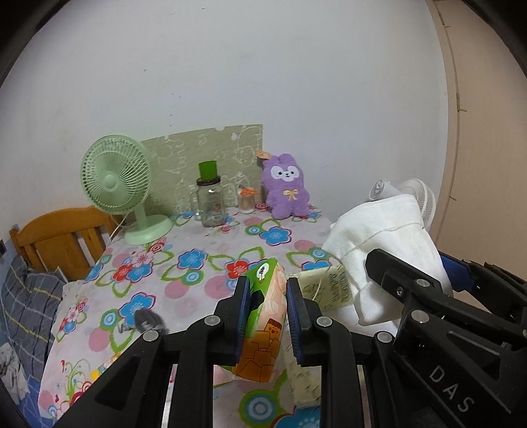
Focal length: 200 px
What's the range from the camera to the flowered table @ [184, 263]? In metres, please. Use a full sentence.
Relative to the camera, the flowered table @ [184, 263] sits at a depth of 0.436 metres.
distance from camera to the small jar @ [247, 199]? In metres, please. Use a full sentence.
Seen from the camera, the small jar @ [247, 199] lies at a depth of 0.632 metres.
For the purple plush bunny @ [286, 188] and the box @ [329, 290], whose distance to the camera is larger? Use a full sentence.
When the purple plush bunny @ [286, 188] and the box @ [329, 290] are compared by camera distance, the farther is the purple plush bunny.
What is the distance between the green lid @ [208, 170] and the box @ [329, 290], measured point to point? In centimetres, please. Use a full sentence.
The direct distance between the green lid @ [208, 170] and the box @ [329, 290] works out to 43.1 centimetres.
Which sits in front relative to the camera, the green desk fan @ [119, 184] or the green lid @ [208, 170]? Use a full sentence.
Weighing the green desk fan @ [119, 184] against the green lid @ [208, 170] for camera distance, the nearer is the green desk fan.
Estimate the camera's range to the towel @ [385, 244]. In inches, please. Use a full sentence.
The towel @ [385, 244] is at a depth of 4.3 inches.
